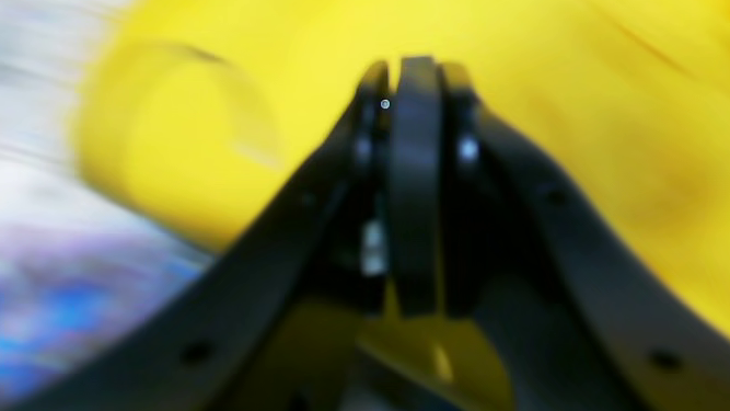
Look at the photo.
In terms of depth, which comes first from the camera: the spot at <224, 296> or the spot at <603, 73>?
1. the spot at <603, 73>
2. the spot at <224, 296>
2
I'd like the distance from the camera to the spot at <58, 327>.
1. 20.9 centimeters
2. 29.6 centimeters
1
is the spot at <42, 239> further away than 8.7 centimeters from cam
1. No
2. Yes
2
